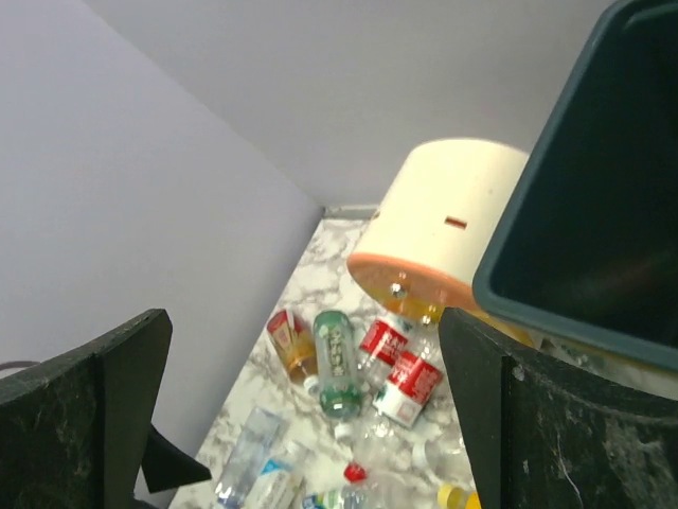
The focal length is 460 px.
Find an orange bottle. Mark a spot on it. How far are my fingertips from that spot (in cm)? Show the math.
Where the fingertips would meet: at (302, 314), depth ≈ 14.9 cm
Orange bottle: at (287, 328), depth ≈ 83.8 cm
Forward = object depth − fingertip depth = 83.8 − 14.9 = 68.9 cm
Right of the fingertips ≈ -5.8 cm
Down from the fingertips ≈ 11.0 cm
Distance = √(forward² + right² + down²) = √(68.9² + (-5.8)² + 11.0²) = 70.0 cm
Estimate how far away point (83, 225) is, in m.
0.80
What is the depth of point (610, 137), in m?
0.34
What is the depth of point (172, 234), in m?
0.90
